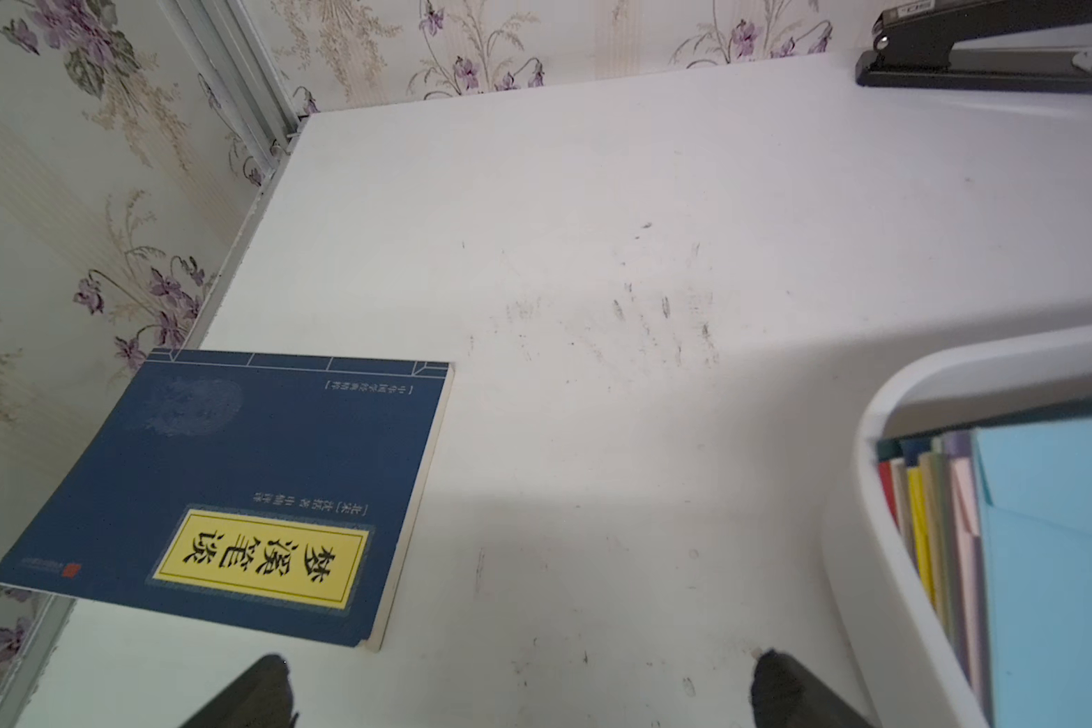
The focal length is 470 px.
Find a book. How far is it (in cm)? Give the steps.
Location: (232, 492)
Opposite edges: (196, 618), (244, 352)
Span in pixels = √((244 − 196)² + (618 − 352)²) = 270 px
True span ≈ 13.6 cm
Distance from the camera = focal length × true span / span in pixels = 470 × 13.6 / 270 = 23.7 cm
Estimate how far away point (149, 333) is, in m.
0.340
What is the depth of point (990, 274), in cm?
23.6
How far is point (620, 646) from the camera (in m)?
0.175
